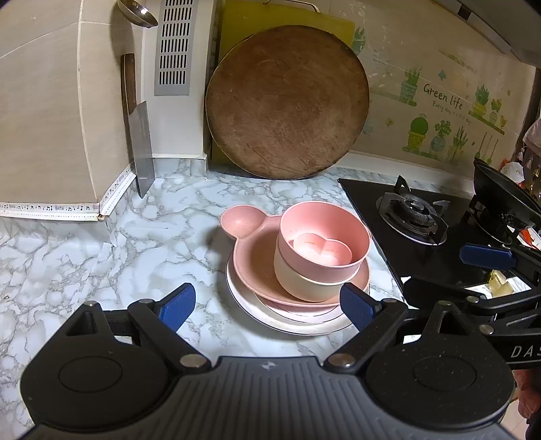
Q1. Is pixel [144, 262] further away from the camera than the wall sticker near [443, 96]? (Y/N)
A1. N

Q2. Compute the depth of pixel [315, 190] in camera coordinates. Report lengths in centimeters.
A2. Close to 62.0 cm.

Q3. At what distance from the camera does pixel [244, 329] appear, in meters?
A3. I'd estimate 0.298 m.

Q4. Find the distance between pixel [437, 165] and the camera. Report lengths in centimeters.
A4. Looks like 77.8 cm.

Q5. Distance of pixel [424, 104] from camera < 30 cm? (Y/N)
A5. N

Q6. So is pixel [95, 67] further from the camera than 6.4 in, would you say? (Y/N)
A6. Y

